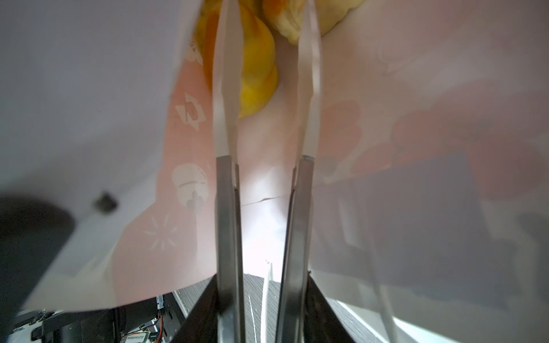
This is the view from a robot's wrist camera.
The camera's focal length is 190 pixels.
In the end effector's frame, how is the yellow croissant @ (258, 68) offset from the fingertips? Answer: 1 mm left; 88 mm up; 93 mm forward
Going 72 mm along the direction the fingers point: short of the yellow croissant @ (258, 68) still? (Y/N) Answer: Y
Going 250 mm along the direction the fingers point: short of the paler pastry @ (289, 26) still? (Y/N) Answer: N
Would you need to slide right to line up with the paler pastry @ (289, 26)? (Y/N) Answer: Y
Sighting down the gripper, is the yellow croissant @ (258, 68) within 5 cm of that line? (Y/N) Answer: N
